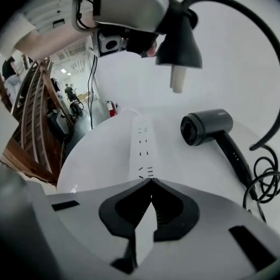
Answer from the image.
Which has the larger depth value, the hair dryer at column 205, row 126 or the surface at column 202, row 158? -> The surface at column 202, row 158
please estimate depth for the surface at column 184, row 175 -> 13.7 cm
Is it the case that the surface at column 192, row 97 is closer to the camera than the surface at column 202, row 170? -> No
What's the range from the camera to the surface at column 209, row 183? -> 11.0 cm
What depth does the camera see the surface at column 213, row 178 at? -> 11.3 cm
